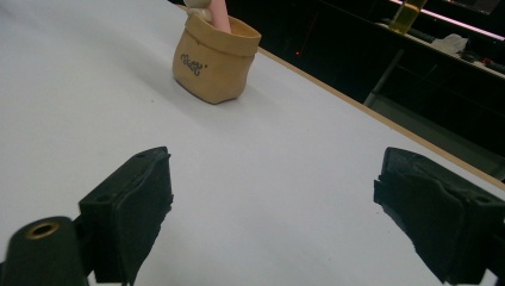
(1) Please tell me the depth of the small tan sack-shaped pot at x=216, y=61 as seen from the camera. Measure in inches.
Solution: The depth is 10.0 in.
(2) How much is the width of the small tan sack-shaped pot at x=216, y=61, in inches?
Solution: Something like 3.1 in.
